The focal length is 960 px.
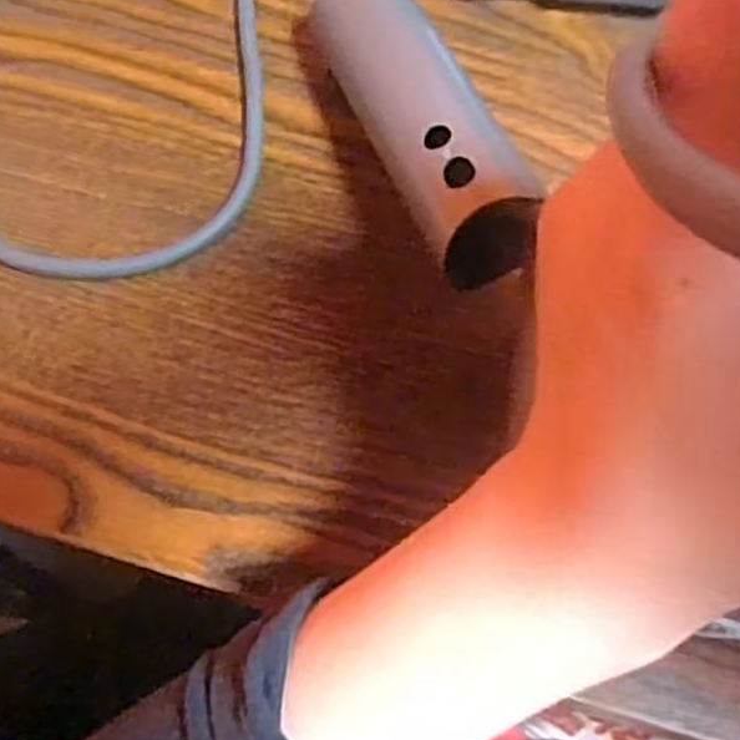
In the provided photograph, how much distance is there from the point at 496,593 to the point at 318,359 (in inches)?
5.46

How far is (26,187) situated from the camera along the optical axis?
344 mm

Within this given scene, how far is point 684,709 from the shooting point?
0.293 m

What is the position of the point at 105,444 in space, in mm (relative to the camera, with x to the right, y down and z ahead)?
(-88, 24, 315)

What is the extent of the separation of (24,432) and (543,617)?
193 mm

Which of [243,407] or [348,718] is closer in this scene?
[348,718]

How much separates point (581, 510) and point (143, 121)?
0.802ft

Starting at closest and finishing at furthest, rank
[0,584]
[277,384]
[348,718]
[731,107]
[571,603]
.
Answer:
[731,107], [571,603], [348,718], [277,384], [0,584]

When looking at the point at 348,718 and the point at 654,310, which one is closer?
the point at 654,310

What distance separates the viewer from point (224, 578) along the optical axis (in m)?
0.305

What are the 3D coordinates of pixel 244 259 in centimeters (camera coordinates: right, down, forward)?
(-4.4, -3.9, 33.4)

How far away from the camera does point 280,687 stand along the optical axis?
235mm

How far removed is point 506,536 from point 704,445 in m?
0.054

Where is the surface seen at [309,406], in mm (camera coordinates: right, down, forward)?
(-21, 12, 321)

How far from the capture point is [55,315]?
330 mm

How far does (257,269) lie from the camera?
1.090 feet

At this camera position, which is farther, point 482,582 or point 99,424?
point 99,424

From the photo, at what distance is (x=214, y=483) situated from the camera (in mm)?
312

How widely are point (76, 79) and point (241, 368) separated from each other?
0.450 feet

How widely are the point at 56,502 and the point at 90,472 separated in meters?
0.014

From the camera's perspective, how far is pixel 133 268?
33.6 cm

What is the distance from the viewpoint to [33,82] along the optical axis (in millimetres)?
357

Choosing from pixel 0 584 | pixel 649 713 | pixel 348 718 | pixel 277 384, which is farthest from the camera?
pixel 0 584
